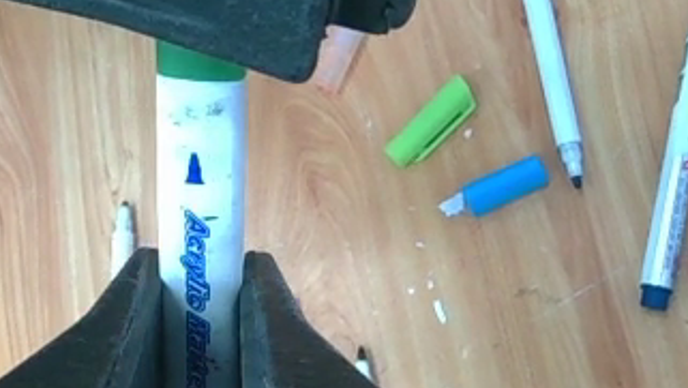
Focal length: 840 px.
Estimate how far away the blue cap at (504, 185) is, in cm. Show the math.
Real size ≈ 3.2 cm
Opposite edges: (464, 204), (544, 168)
Size in the image = sqrt((544 - 464)^2 + (204 - 168)^2) = 88 px
Distance from the camera = focal length * real size / size in the image = 840 * 3.2 / 88 = 30.5 cm
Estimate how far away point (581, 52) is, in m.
0.32
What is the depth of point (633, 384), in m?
0.28
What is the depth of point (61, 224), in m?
0.38
